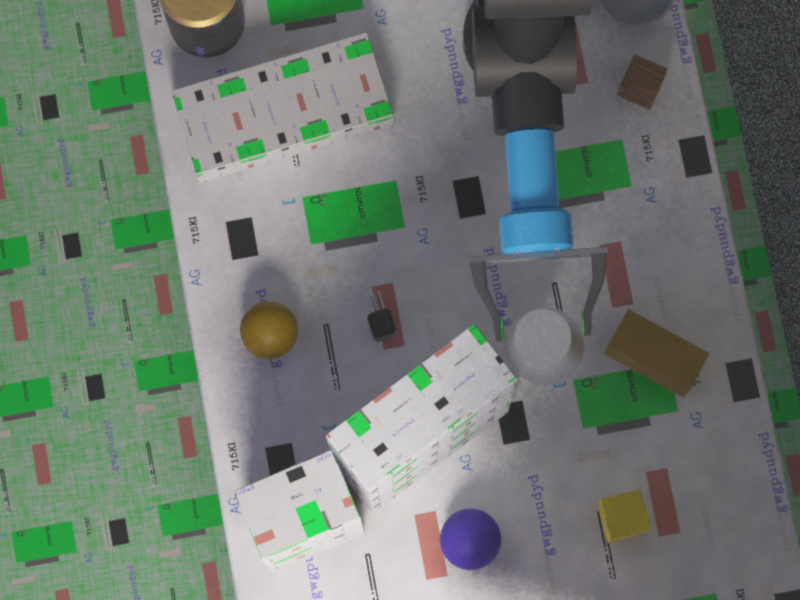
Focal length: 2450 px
How much distance separates the camera from the plug at (380,321)?
Options: 1.47 m | 2.28 m
2.28 m

What depth does the camera see the box at (299,512) at?
Options: 2.11 m | 5.49 m | 3.41 m | 1.31 m
2.11 m

How much is the distance from the plug at (380,321) to the box at (299,512)?
Options: 0.53 m | 0.36 m | 0.79 m | 0.24 m
0.24 m

Say which is nearer to the lens: pixel (215,534) or the block at (656,353).
Options: the block at (656,353) | pixel (215,534)
the block at (656,353)

Measure how far the block at (656,353) and pixel (215,534) are from each other.
Options: 0.19 m | 0.86 m | 0.09 m | 0.40 m
0.86 m

How far are pixel (657,485) and pixel (224,285) from each other?
Options: 0.31 m | 0.45 m
0.45 m

